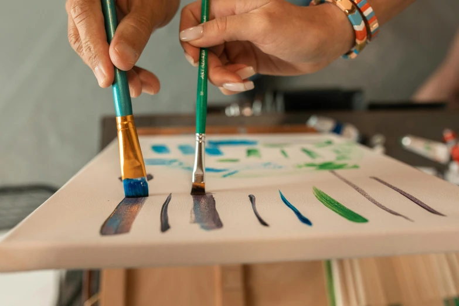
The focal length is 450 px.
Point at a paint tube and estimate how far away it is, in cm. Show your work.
Position in the image: (333, 127)
Edges: (308, 119), (360, 135)
Size in pixels = √((360 - 308)² + (135 - 119)²) = 54 px
True size ≈ 8.5 cm
Distance from the camera = focal length · true size / size in pixels = 450 · 8.5 / 54 = 70.8 cm
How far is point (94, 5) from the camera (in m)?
0.378
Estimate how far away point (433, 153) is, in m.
0.637
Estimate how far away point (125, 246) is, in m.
0.299
